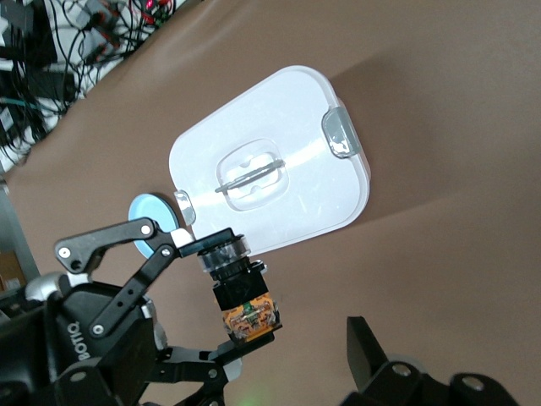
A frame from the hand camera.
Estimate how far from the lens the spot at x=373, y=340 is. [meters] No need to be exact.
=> 0.13 metres.
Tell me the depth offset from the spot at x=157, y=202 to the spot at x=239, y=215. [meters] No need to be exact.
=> -0.27 metres.
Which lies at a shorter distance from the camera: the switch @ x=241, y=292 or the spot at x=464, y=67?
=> The switch @ x=241, y=292.
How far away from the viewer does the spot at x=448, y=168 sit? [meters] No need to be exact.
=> 0.51 metres.
